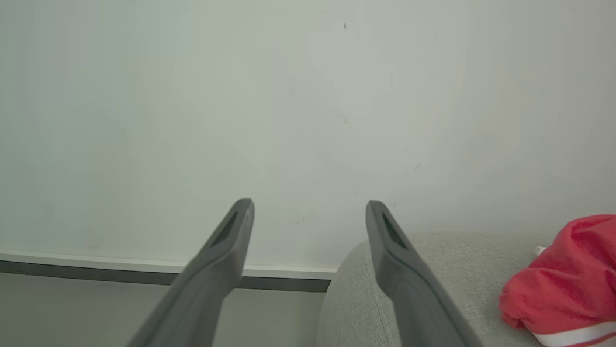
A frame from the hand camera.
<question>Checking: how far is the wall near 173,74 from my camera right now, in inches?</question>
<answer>20.3</answer>
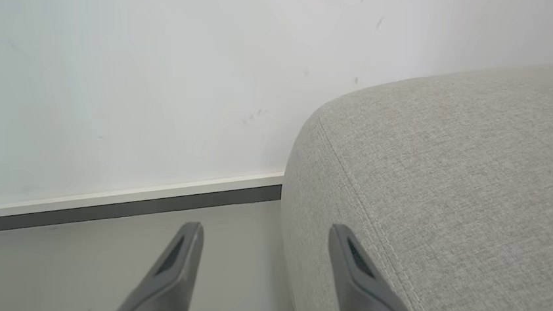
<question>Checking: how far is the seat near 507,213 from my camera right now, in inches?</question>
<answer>6.7</answer>
